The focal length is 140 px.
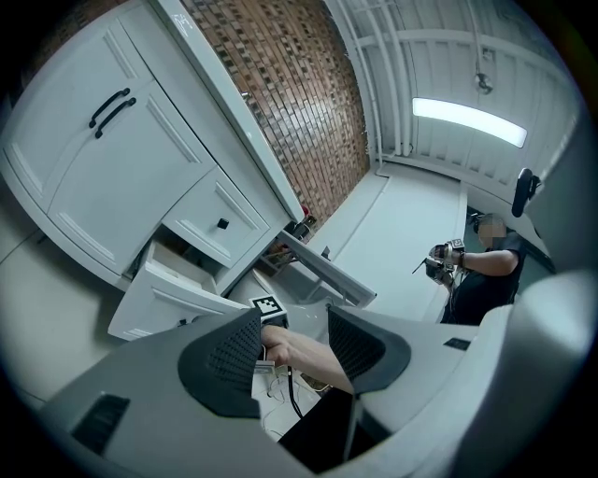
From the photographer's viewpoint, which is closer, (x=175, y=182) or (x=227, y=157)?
(x=175, y=182)

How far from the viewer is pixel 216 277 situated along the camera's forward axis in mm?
478

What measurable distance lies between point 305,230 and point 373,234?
788 millimetres

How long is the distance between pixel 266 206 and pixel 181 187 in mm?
271

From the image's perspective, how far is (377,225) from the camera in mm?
1367

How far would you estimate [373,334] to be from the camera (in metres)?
0.062

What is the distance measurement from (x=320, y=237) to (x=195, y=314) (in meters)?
1.369

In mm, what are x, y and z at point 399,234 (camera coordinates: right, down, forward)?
(998, -26, 1224)

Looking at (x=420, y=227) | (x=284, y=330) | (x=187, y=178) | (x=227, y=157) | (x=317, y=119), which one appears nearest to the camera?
(x=284, y=330)

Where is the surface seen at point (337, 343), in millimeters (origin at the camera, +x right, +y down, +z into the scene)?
(32, 86, 96)

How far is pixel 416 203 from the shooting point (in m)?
1.332

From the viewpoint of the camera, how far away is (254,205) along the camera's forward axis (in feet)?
1.489

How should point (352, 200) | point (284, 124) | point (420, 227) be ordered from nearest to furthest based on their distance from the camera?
point (284, 124)
point (420, 227)
point (352, 200)

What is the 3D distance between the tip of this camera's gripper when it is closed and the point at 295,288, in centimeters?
120.2

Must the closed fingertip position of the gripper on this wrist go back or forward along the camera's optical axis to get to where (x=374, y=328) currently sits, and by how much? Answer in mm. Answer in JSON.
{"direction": "back", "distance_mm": 43}

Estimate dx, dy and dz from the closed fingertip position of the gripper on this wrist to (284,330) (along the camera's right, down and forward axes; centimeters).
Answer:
(-3.5, 13.1, 13.8)

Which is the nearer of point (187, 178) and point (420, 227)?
point (187, 178)

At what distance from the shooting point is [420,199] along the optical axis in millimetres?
1337

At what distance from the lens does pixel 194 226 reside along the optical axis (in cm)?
35.1

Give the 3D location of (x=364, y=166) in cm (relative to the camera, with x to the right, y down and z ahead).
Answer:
(96.3, -103.1, 181.6)

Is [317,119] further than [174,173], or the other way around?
[317,119]

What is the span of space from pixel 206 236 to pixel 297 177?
35.96 inches

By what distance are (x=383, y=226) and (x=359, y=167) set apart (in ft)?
3.010

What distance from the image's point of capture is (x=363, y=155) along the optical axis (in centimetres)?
169.8

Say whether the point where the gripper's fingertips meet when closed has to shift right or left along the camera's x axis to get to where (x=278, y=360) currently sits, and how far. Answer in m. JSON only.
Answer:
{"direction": "left", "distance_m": 0.043}

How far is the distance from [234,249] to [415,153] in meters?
2.664

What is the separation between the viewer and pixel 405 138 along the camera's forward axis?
4.610 feet
